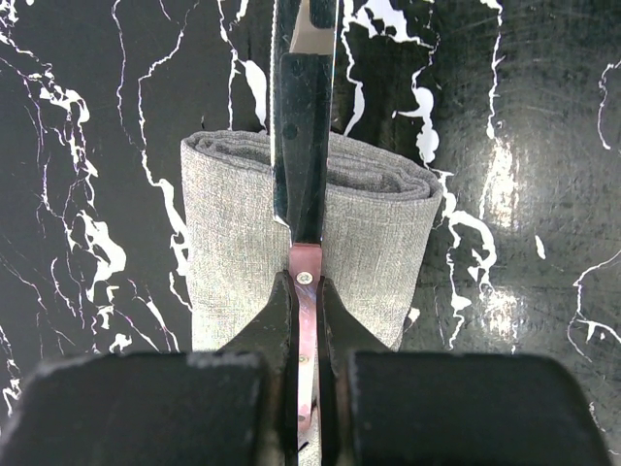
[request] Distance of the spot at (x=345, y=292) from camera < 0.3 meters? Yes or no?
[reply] Yes
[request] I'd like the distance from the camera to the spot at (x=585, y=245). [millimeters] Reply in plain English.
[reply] The camera is separated from the spot at (x=585, y=245) by 146 millimeters.
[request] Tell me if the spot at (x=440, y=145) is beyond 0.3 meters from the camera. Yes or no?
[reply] No
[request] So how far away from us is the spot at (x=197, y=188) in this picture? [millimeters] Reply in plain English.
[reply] The spot at (x=197, y=188) sits 147 millimeters from the camera.
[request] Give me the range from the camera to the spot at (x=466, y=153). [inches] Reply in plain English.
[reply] From where the picture was taken, the spot at (x=466, y=153) is about 5.8 inches away.
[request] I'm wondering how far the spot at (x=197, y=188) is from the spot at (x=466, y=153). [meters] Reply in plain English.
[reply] The spot at (x=466, y=153) and the spot at (x=197, y=188) are 0.105 meters apart.
